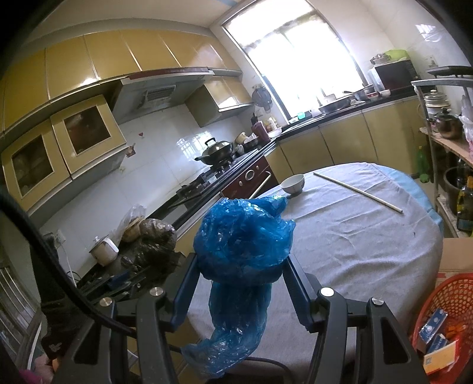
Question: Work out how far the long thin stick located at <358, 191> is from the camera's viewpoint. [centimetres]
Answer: I'd say 50.9 cm.

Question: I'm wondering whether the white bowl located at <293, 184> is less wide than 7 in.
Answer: Yes.

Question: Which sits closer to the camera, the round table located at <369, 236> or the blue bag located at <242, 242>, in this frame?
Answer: the blue bag

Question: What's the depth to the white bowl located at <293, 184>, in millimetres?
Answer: It's roughly 779 mm from the lens.

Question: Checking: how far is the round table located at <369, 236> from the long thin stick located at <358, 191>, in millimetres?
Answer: About 226 mm.

